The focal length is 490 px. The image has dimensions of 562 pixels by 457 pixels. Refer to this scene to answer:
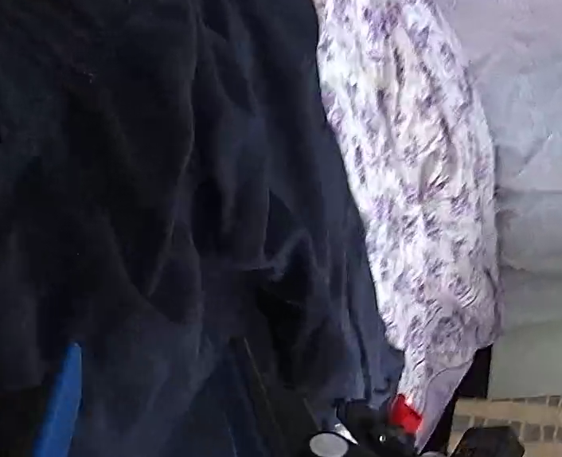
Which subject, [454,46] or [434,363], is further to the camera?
[434,363]

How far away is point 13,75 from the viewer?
0.124 metres

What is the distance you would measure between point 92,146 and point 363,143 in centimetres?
47.1

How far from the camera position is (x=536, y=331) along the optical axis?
118.4cm

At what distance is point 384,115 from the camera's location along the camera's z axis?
0.719 m

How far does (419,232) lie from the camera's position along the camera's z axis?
2.688ft

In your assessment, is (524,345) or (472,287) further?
(524,345)

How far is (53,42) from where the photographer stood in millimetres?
135

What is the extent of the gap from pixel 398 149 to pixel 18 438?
29.54 inches

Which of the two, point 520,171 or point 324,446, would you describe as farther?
point 520,171

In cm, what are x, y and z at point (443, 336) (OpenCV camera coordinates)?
(36.6, 22.7, 102.0)

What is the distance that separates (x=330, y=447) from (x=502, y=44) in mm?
880

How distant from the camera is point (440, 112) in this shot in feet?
2.595

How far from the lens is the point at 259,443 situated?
0.273 feet

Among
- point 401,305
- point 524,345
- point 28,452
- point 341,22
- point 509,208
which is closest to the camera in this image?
point 28,452

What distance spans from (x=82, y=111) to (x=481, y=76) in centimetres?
84.2

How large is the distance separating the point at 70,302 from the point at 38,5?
9.8 centimetres

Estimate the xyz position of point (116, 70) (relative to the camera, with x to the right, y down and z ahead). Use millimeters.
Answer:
(-51, -52, 147)

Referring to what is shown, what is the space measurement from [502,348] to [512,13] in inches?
32.78

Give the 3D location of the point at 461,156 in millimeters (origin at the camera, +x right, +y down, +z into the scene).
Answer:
(333, -126, 845)

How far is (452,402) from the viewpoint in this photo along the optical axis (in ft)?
3.437

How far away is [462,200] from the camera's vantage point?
2.920 ft

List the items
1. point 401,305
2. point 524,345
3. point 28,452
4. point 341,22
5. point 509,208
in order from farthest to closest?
point 524,345 > point 509,208 > point 401,305 > point 341,22 > point 28,452
